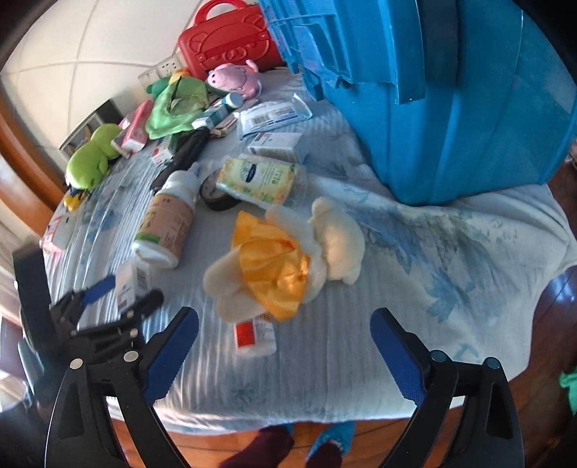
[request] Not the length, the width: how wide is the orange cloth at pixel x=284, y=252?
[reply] 3.9cm
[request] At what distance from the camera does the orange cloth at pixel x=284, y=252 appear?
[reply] 12.6cm
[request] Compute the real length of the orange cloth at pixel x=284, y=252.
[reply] 5.9cm
